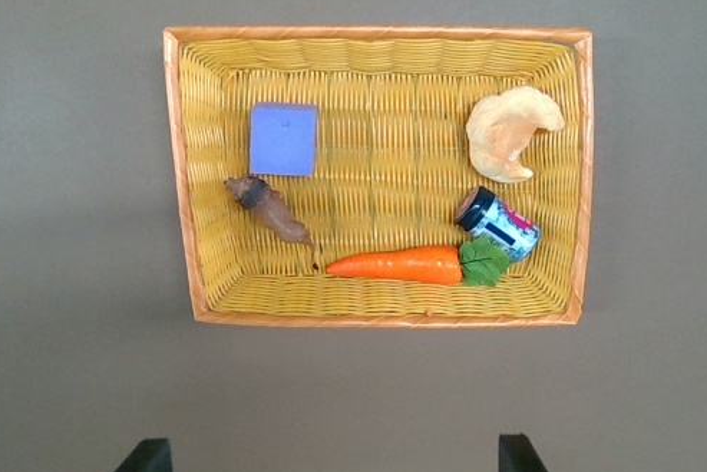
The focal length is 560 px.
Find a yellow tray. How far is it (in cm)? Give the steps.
Location: (395, 92)
Edge pixels: (177, 177), (591, 177)
Span in the image = 591 - 177 = 414 px
Real span ≈ 39.4 cm
Depth = focal length × real span / span in the image = 560 × 39.4 / 414 = 53.3 cm
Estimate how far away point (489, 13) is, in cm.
55.8
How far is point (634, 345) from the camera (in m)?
0.625
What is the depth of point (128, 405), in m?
0.640
